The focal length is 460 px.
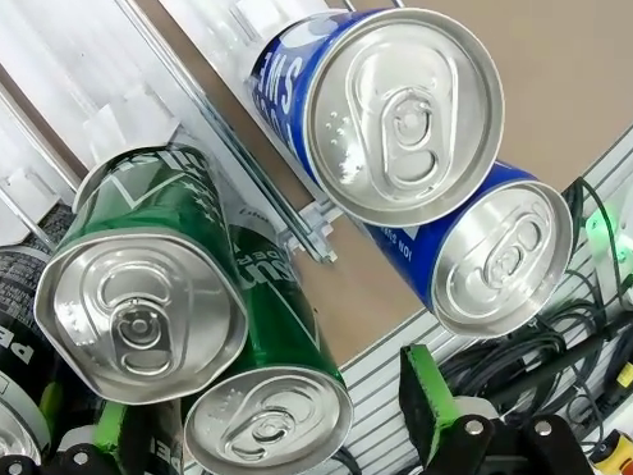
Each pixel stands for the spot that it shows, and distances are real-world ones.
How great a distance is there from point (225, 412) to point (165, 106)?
0.146m

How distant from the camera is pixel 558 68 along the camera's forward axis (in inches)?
10.37

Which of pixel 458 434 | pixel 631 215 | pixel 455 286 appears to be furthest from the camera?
pixel 631 215

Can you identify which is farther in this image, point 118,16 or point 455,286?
point 118,16

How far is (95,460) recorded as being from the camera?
3.39 inches

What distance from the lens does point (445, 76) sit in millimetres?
99

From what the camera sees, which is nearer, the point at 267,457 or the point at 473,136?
the point at 473,136

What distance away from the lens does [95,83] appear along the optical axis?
195 millimetres

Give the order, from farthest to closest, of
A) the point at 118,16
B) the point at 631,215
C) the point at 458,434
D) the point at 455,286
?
the point at 631,215, the point at 118,16, the point at 455,286, the point at 458,434

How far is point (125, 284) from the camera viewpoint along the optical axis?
0.331ft

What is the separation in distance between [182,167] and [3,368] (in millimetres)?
86

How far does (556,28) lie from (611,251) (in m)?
0.337

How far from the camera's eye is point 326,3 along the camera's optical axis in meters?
0.215

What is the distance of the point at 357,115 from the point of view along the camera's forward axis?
9.8 cm

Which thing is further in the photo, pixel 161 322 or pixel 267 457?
pixel 267 457

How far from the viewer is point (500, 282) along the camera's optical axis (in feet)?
0.420

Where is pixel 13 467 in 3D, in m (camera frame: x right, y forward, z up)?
(-0.067, 0.079, -0.052)

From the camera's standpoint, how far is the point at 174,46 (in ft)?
0.656

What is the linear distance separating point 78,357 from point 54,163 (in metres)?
0.138

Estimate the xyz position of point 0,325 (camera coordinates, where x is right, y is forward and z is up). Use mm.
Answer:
(-95, 116, -27)

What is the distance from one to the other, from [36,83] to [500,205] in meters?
0.207

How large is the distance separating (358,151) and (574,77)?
25.3cm

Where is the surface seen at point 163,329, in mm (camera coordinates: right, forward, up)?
(-37, 106, -22)
